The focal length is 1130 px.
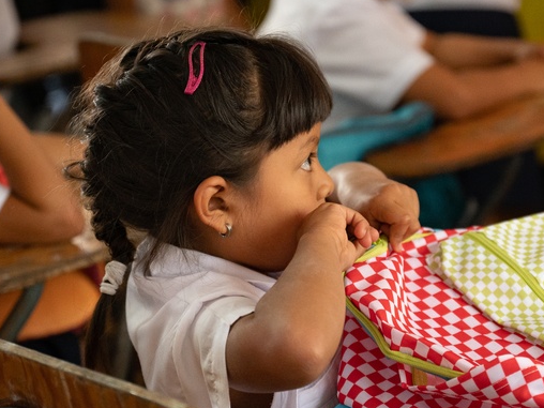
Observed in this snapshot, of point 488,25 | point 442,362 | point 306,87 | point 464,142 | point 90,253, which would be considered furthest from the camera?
point 488,25

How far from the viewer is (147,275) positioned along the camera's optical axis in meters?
1.25

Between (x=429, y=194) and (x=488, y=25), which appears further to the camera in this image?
(x=488, y=25)

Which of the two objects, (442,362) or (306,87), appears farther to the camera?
(306,87)

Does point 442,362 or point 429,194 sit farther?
point 429,194

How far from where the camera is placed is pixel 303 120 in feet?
4.16

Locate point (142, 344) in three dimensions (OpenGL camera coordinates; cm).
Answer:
(-14, -15, -123)

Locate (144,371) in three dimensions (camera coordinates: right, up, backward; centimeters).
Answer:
(-14, -18, -124)

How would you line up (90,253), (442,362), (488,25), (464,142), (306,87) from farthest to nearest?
(488,25) → (464,142) → (90,253) → (306,87) → (442,362)

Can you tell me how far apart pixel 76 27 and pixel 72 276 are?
1.87 metres

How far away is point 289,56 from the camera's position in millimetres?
1288

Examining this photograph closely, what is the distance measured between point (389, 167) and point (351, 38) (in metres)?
0.61

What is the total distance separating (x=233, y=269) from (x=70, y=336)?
102 centimetres

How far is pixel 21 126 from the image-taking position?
1.99m

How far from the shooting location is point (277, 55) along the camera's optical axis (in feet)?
4.19

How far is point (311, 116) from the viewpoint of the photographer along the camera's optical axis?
1275mm

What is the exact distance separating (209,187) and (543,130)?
4.49 ft

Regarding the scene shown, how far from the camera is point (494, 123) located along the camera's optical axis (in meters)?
2.50

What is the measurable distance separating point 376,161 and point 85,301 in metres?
0.64

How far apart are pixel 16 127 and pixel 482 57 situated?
1.44 m

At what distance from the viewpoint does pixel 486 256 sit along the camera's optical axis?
1234 mm

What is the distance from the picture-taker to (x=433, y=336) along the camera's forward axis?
114 cm

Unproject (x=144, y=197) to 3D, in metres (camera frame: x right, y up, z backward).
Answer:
(-0.14, 0.01, -1.26)
